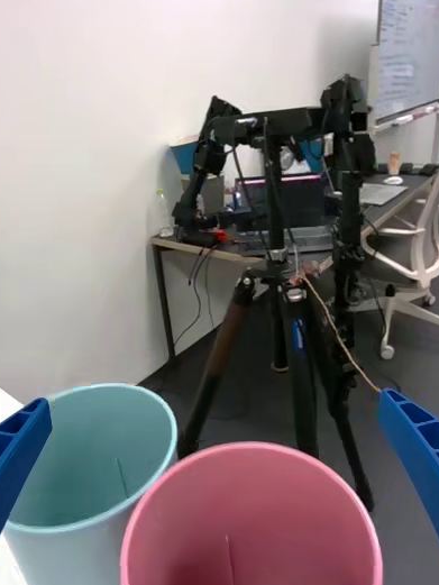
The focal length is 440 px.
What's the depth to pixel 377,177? It's about 255 cm away.
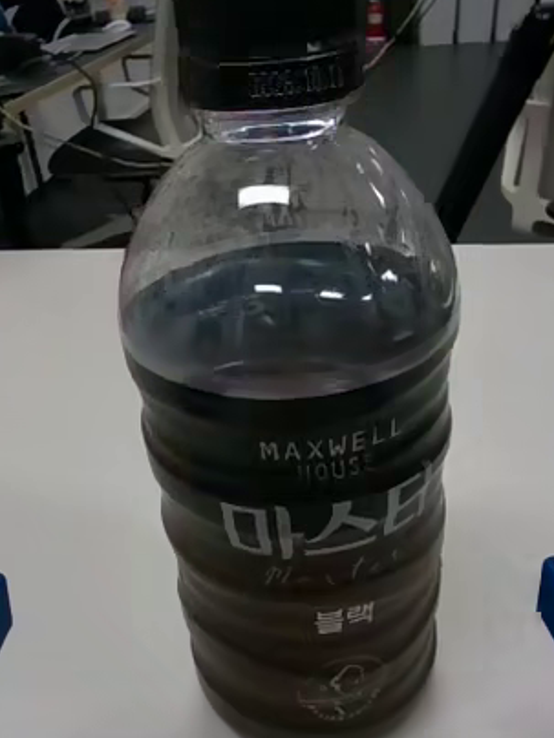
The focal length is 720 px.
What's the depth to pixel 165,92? It's about 221 cm away.
